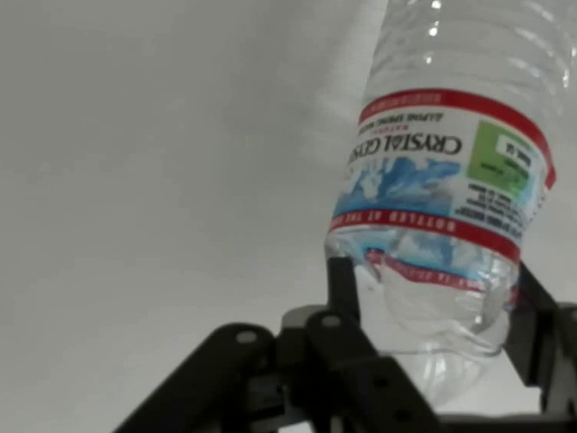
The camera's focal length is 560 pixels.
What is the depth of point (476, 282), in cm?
14.9
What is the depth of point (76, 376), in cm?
22.4
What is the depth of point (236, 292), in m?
0.230
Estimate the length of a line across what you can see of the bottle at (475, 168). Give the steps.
Real size ~ 5.9 cm
Edges: (357, 138), (550, 188)
Size in the image = sqrt((550 - 357)**2 + (188 - 138)**2) = 199 px
